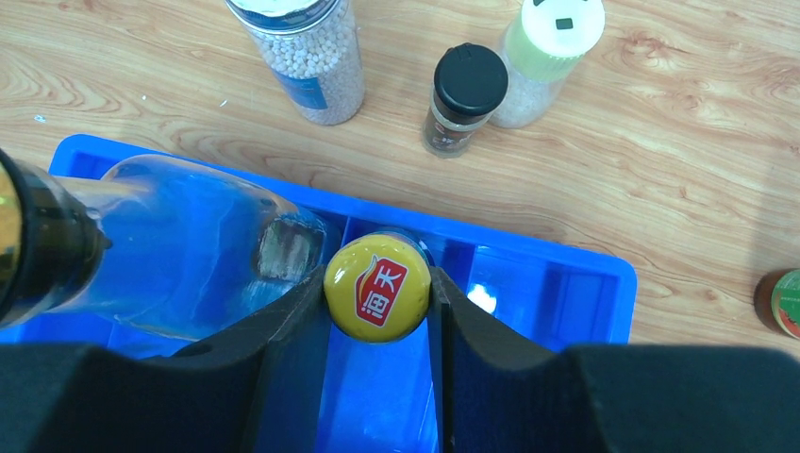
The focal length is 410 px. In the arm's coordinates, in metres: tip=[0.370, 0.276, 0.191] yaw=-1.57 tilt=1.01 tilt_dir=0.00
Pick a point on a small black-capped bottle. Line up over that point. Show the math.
Small black-capped bottle: at (471, 75)
Going straight down, the gripper lands at: (380, 277)
Offset right in the image ~ 0.047 m
Offset up in the image ~ 0.109 m
Image right, in the arm's axes = (cos(yaw), sin(yaw)) = (cos(-1.57), sin(-1.57)) = (0.001, -1.000)
Image up, in the arm's axes = (-sin(yaw), cos(yaw)) = (1.000, 0.001)
Move = offset right * image right + offset up * image up = 0.047 * (0.001, -1.000) + 0.109 * (1.000, 0.001) = (0.109, -0.047) m
Goal = tip + move = (0.370, 0.276) + (0.109, -0.047) = (0.479, 0.229) m
Distance to move = sqrt(0.109**2 + (-0.047)**2) = 0.119 m
Lined up before moving (within 0.02 m)? 0.119 >= 0.02, so no
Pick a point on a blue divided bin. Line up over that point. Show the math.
Blue divided bin: at (554, 288)
Going straight down, the gripper lands at: (380, 277)
Offset right in the image ~ 0.126 m
Offset up in the image ~ -0.007 m
Image right, in the arm's axes = (cos(yaw), sin(yaw)) = (cos(-1.57), sin(-1.57)) = (0.001, -1.000)
Image up, in the arm's axes = (-sin(yaw), cos(yaw)) = (1.000, 0.001)
Move = offset right * image right + offset up * image up = 0.126 * (0.001, -1.000) + (-0.007) * (1.000, 0.001) = (-0.007, -0.126) m
Goal = tip + move = (0.370, 0.276) + (-0.007, -0.126) = (0.363, 0.150) m
Distance to move = sqrt((-0.007)**2 + (-0.126)**2) = 0.126 m
Lined up before moving (within 0.02 m)? 0.126 >= 0.02, so no
